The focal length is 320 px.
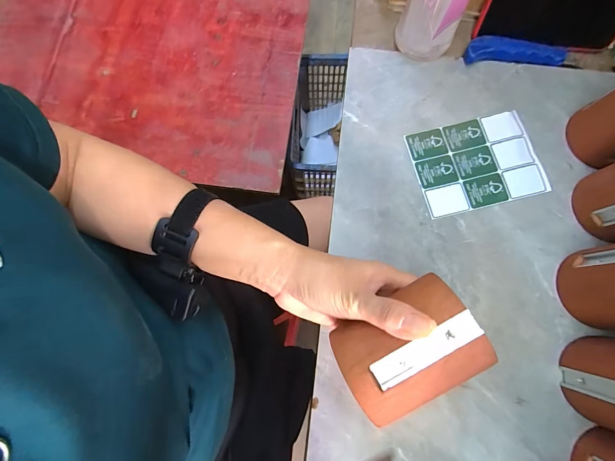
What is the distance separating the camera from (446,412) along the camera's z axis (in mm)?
298

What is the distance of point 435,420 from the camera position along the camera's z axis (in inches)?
11.70

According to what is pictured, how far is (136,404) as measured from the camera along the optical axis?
189mm

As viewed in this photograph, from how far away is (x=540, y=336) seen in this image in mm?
311

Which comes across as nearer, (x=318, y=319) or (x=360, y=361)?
(x=360, y=361)

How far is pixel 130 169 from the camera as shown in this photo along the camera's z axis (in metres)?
0.264

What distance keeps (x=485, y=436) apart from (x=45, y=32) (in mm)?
1117

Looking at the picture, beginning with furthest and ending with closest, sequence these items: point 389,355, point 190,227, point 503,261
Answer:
1. point 503,261
2. point 190,227
3. point 389,355

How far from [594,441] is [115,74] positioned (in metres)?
0.940

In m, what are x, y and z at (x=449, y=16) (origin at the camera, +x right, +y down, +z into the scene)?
(0.150, -0.226, 0.334)

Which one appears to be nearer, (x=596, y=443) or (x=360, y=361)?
(x=360, y=361)

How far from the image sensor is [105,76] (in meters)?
0.685

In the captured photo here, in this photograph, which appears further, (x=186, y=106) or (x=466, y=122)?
(x=186, y=106)

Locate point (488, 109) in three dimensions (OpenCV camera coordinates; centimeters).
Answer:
(21.2, -14.2, 37.0)

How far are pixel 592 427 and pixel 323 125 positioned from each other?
0.978 meters

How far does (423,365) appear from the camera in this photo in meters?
0.217

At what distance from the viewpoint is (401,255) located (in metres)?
0.332

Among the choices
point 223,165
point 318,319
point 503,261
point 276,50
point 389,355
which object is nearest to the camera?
point 389,355

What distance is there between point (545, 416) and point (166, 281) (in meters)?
0.374

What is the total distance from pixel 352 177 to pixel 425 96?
0.438ft

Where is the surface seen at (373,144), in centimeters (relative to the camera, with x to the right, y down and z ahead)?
(7.5, -9.8, 36.0)

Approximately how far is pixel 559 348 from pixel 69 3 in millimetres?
1093

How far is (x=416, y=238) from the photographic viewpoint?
33.6 cm
